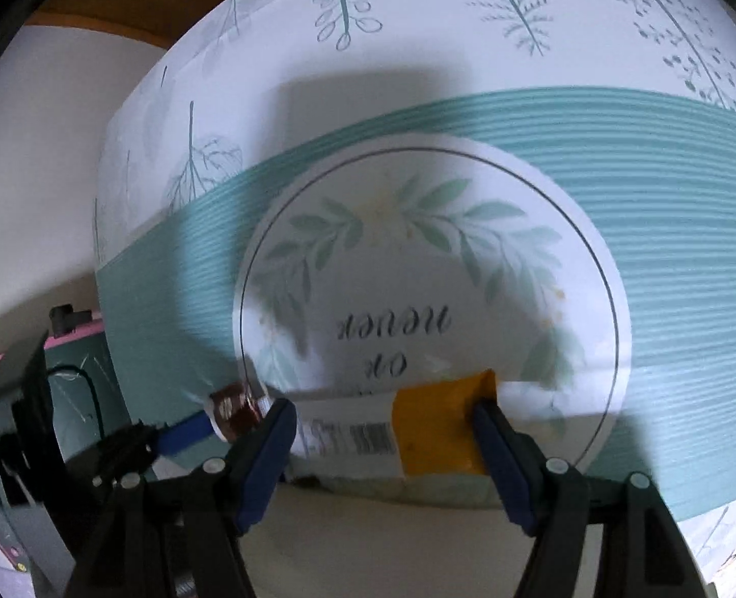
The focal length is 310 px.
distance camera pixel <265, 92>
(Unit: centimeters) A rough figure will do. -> 14 cm
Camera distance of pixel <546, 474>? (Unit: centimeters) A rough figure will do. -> 7 cm
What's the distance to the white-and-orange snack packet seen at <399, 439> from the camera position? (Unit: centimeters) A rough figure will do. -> 13 cm
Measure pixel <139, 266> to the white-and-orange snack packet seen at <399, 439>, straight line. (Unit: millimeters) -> 253 mm
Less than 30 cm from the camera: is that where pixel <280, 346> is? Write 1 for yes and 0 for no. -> 1
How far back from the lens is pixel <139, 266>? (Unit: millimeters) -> 220 mm
